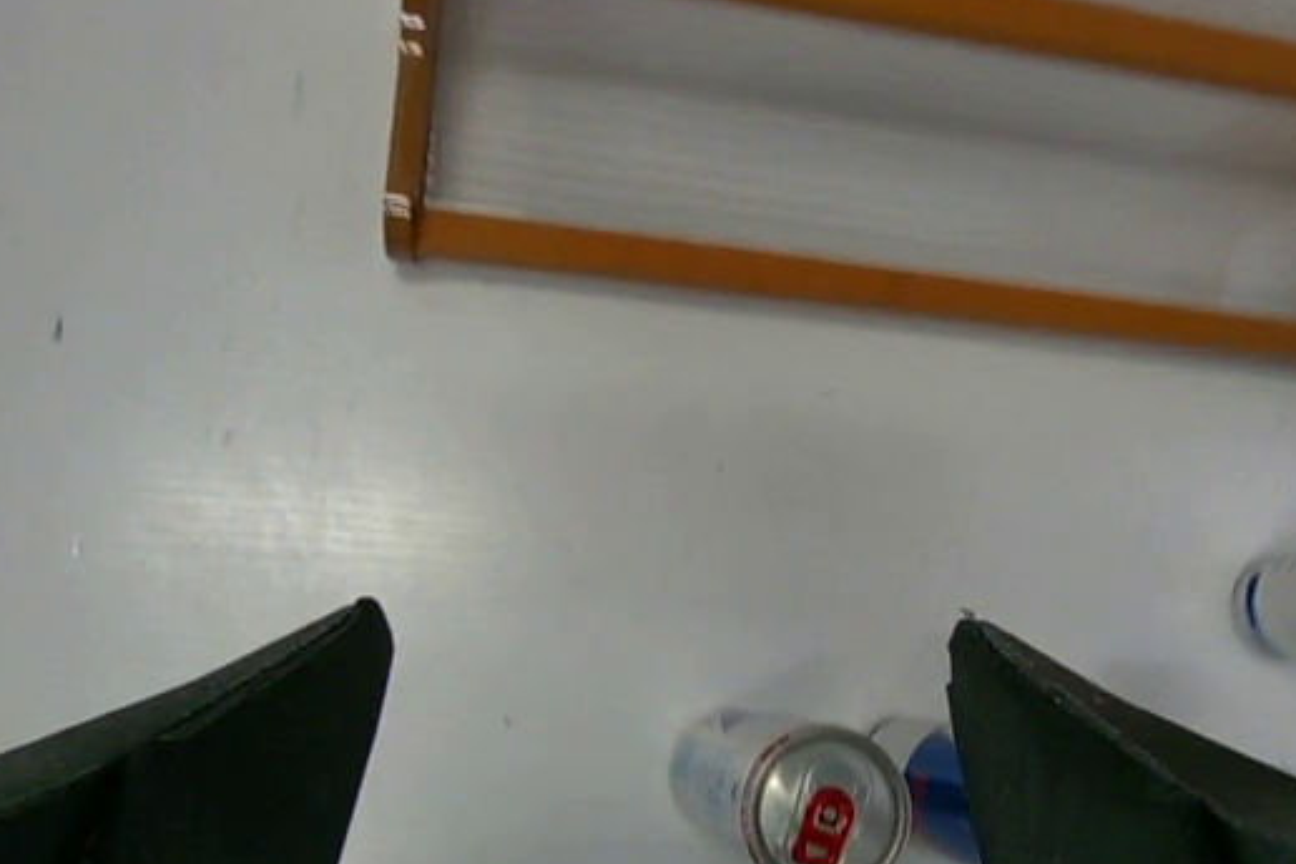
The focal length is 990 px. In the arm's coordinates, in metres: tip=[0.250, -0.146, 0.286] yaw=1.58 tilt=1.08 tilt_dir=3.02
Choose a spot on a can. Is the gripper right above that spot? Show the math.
Can: at (812, 799)
Spot straight below the gripper: (534, 677)
Gap right in the picture ≈ 0.074 m
Gap up in the picture ≈ -0.038 m
Picture right, in the arm's axes = (cos(yaw), sin(yaw)) = (cos(1.58), sin(1.58)) = (-0.009, 1.000)
Picture up, in the arm's axes = (-sin(yaw), cos(yaw)) = (-1.000, -0.009)
Move = gap right · picture right + gap up · picture up = 0.074 · (-0.009, 1.000) + (-0.038) · (-1.000, -0.009) = (0.037, 0.074) m
Target = tip + move = (0.250, -0.146) + (0.037, 0.074) = (0.287, -0.072) m
Distance to move = √(0.037² + 0.074²) = 0.083 m
Lined up (within 0.02 m)? 0.083 ≥ 0.02, so no
